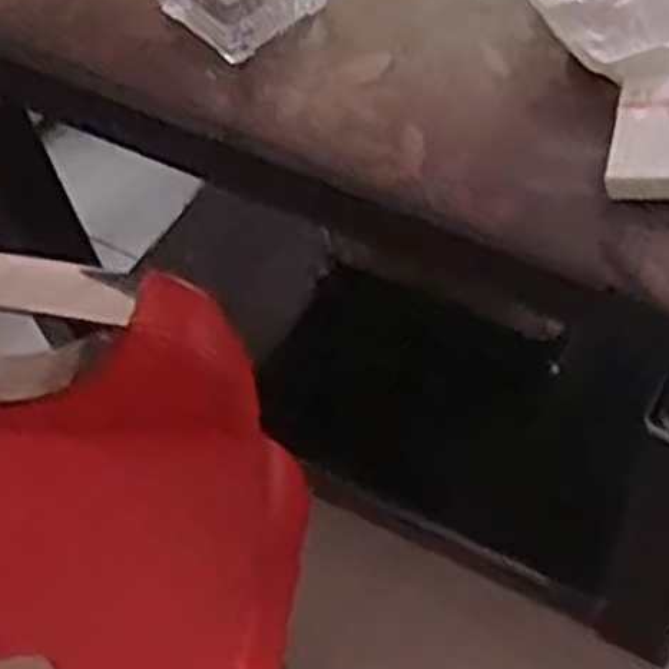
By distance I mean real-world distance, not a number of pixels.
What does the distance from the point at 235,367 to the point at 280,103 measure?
0.817 feet

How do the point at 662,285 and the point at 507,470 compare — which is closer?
the point at 662,285

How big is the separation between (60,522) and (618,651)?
0.65 m

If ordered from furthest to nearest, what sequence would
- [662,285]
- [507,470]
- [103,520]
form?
1. [507,470]
2. [103,520]
3. [662,285]

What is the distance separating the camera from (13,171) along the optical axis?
3.949 feet

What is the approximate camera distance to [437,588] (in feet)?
4.35

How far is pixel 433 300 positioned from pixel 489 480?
0.23 meters

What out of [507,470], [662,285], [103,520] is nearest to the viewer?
[662,285]

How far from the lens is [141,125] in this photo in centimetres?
87.4

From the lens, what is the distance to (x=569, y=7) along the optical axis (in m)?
0.77

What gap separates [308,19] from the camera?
87.5 centimetres

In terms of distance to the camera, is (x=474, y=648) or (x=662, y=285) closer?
(x=662, y=285)

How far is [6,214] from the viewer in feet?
4.06

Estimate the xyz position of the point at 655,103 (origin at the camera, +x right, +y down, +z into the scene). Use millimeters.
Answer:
(223, -161, 744)

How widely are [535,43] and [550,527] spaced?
644mm

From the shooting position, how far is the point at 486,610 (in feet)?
4.28

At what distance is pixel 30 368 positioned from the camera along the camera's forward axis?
1056 millimetres

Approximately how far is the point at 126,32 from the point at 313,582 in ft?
2.31

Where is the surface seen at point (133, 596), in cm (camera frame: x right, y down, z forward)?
(-16.8, 22.1, 95.9)

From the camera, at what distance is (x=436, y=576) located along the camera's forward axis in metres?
1.33

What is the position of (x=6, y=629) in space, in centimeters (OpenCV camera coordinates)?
(-26.9, 24.3, 94.6)

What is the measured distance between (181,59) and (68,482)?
1.231 feet
